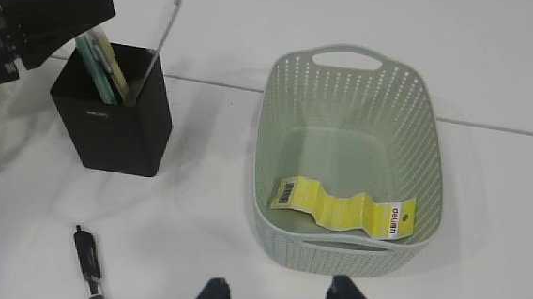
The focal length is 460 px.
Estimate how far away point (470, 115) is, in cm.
54.1
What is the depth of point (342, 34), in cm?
61.2
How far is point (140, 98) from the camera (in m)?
0.388
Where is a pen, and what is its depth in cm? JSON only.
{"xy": [83, 239], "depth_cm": 41.5}
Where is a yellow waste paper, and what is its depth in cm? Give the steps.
Location: (388, 220)
Opposite edges: (277, 195), (413, 222)
Size in the image = √((413 - 277)² + (222 - 195)²) = 139 px
Physical size ≈ 12.9 cm
Depth = focal length × physical size / size in the image = 460 × 12.9 / 139 = 42.7 cm
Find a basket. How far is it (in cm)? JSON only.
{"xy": [346, 127], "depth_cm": 51.2}
